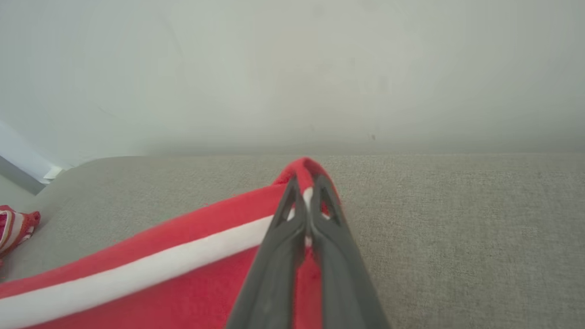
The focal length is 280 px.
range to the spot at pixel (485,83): 11.4 inches
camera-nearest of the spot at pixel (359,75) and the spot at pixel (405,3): the spot at pixel (405,3)
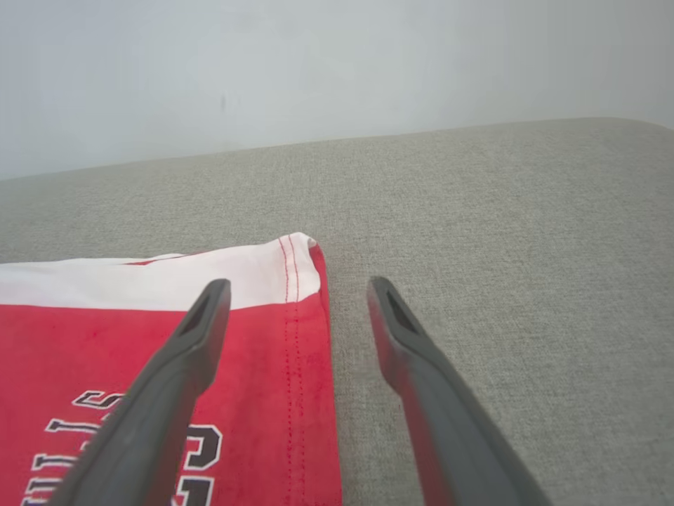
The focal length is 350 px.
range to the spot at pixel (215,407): 5.1 inches
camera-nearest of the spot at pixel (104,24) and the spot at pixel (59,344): the spot at pixel (59,344)
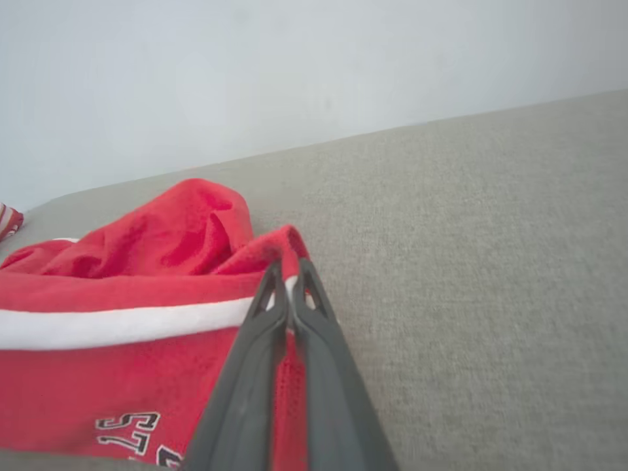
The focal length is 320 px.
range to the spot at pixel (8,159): 28.2 inches
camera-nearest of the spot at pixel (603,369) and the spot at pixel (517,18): the spot at pixel (603,369)
